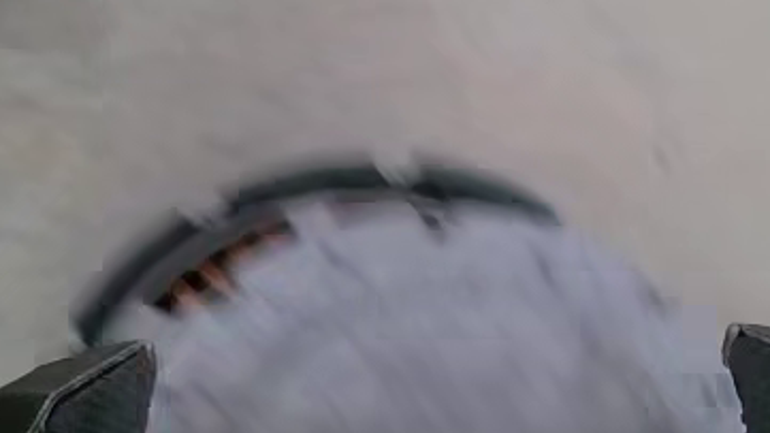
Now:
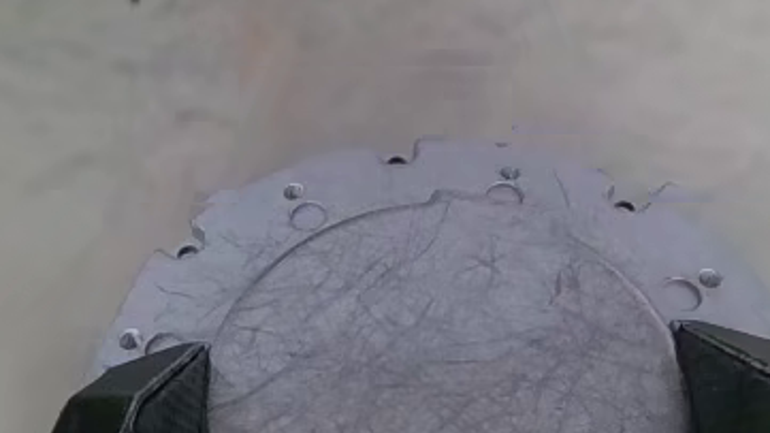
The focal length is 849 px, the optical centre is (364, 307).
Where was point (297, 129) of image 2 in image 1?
[85, 227]
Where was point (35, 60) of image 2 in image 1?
out of view
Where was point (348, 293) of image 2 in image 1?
hidden
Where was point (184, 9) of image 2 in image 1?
out of view
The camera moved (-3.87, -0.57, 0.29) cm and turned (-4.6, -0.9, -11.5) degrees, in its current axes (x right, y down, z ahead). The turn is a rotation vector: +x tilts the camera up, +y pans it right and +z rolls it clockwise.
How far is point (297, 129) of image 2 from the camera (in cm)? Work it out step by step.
In image 1: (85, 227)
Lens distortion: small
Without the rotation = (85, 227) rotated by (4.6, 0.9, 11.5) degrees = (125, 105)
Parallax in x = 125 - 297 = -172 px
Pixels from centre = 125 - 364 = -239 px
Depth = (focal length · move right - pixels from centre · move ahead) / parallax = (849 · (-3.87) - (-239) · 0.29) / (-172) = (-3285.63 - (-69.31)) / (-172) = -3216.32 / (-172) = 18.7 cm
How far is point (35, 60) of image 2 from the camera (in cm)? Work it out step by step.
In image 1: out of view, so can't triangulate
Estimated depth ≈ 19.7 cm
